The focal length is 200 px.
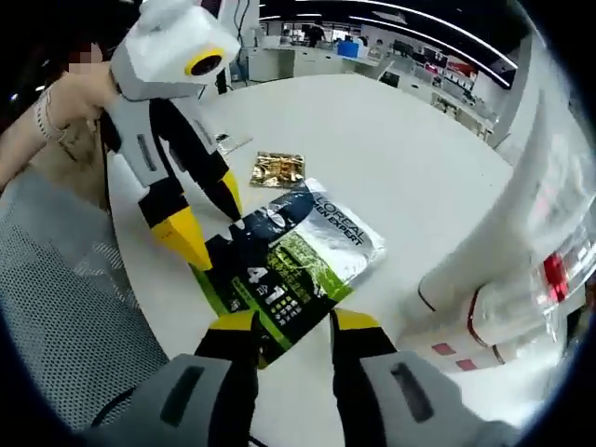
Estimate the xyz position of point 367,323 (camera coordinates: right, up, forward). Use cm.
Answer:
(3.7, -5.1, 8.6)

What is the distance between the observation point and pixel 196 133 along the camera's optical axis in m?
0.13

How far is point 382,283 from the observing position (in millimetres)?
153

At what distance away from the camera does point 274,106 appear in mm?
368

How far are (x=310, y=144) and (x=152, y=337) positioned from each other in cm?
30.2

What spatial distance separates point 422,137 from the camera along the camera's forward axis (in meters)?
0.36

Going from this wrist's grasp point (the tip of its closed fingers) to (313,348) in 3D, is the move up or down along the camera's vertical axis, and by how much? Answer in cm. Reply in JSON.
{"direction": "down", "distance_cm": 3.5}

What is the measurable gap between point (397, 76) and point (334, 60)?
822 mm

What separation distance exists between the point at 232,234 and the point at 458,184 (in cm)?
37.4

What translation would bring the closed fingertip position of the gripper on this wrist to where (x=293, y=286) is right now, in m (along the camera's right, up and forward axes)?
(-0.013, 0.006, 0.021)

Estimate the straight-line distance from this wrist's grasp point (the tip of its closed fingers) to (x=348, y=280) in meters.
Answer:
0.04

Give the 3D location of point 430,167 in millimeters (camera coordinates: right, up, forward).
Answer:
(240, 100, 279)

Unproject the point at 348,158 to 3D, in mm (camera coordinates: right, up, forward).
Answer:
(75, 91, 260)

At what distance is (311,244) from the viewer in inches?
6.74

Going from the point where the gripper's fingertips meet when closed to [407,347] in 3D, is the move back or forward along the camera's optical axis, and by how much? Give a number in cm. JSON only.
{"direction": "back", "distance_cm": 2.0}

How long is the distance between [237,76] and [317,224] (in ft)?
12.78

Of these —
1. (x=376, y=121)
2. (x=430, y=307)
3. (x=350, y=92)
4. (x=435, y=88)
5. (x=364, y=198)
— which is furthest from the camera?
(x=435, y=88)

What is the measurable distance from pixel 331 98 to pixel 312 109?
0.12 meters

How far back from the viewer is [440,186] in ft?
0.81

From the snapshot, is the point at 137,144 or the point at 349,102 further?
the point at 349,102

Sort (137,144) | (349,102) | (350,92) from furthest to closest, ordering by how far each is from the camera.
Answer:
(350,92)
(349,102)
(137,144)

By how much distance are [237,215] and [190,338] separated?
119mm

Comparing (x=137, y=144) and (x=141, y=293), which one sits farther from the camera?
(x=141, y=293)

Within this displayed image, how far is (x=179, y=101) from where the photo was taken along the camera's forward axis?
109 mm

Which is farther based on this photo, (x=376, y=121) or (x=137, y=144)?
(x=376, y=121)

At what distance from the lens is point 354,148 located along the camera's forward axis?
0.917 feet

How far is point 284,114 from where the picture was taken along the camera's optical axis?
0.34 m
